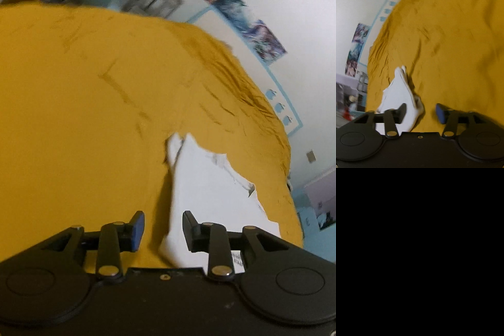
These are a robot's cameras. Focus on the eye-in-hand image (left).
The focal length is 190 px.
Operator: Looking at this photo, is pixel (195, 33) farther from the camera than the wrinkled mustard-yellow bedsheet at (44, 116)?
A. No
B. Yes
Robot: B.
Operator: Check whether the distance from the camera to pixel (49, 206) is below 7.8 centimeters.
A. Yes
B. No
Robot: B.
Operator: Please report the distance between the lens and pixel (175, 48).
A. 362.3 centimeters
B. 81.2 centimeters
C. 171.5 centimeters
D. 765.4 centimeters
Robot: B.
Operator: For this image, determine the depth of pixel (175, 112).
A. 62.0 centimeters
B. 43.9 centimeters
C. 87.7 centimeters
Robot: B.
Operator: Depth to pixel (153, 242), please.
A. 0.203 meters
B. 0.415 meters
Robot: A.
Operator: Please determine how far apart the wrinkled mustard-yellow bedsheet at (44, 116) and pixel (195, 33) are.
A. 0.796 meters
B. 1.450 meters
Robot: B.
